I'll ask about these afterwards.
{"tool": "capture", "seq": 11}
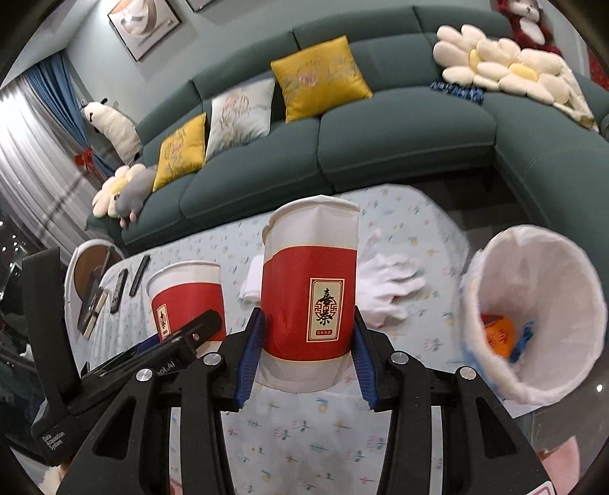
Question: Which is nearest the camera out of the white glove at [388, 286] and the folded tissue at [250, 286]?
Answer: white glove

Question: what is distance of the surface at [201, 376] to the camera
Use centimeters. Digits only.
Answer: 6.5

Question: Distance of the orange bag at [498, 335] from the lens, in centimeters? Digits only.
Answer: 31.5

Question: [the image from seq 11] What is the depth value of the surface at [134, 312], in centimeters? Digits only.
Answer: 52.1

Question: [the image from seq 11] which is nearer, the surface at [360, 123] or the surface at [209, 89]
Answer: surface at [360, 123]

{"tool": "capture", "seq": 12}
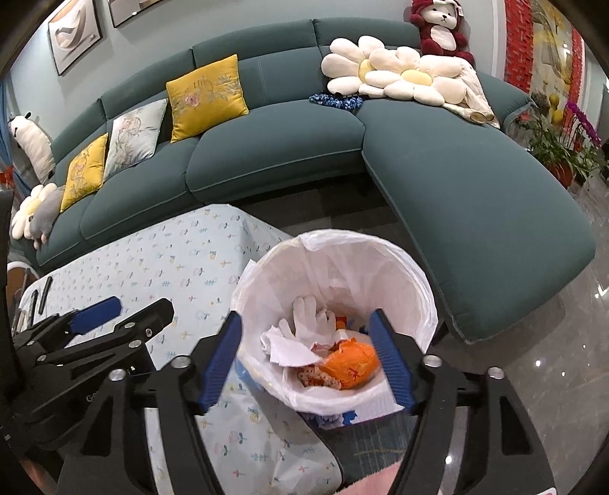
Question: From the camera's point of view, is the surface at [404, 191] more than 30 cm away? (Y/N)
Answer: Y

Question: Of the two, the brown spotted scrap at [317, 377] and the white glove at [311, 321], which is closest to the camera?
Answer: brown spotted scrap

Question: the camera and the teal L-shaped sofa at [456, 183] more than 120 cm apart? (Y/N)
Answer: N

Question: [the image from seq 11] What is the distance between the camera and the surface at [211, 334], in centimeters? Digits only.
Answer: 15.6

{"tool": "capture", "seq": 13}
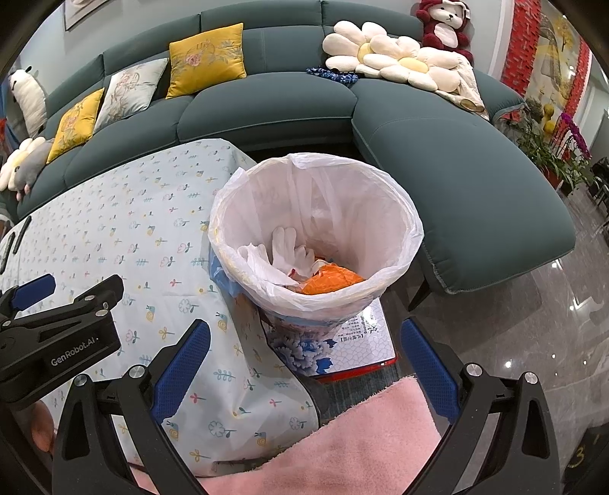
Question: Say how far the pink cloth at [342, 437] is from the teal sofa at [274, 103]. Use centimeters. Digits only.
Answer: 92.5

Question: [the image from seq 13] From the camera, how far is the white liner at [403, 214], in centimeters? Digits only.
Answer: 28.6

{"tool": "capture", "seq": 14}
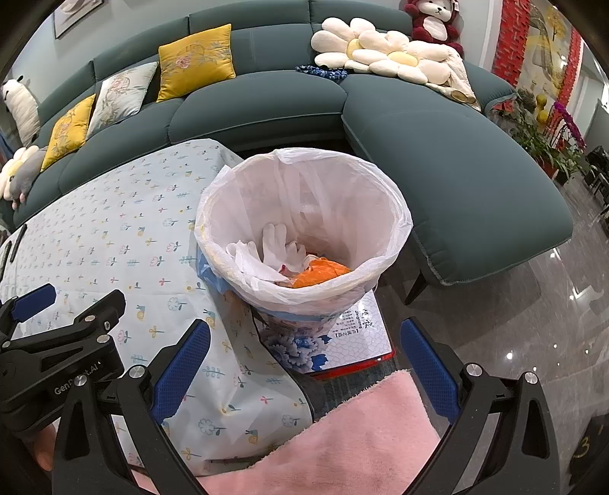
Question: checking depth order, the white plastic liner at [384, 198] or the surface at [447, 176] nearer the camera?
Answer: white plastic liner at [384, 198]

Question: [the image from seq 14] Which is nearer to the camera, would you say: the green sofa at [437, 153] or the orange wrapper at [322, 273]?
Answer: orange wrapper

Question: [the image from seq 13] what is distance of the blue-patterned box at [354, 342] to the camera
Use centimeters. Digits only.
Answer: 44.2

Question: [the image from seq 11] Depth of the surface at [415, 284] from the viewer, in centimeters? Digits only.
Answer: 29.7

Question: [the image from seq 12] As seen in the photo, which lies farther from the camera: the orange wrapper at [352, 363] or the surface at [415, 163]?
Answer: surface at [415, 163]

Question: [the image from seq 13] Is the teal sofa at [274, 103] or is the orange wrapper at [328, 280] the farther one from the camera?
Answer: teal sofa

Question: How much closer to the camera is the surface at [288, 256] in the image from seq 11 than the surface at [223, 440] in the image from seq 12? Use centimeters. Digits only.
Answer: 10.9

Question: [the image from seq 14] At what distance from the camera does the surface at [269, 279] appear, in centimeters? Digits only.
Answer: 33.4

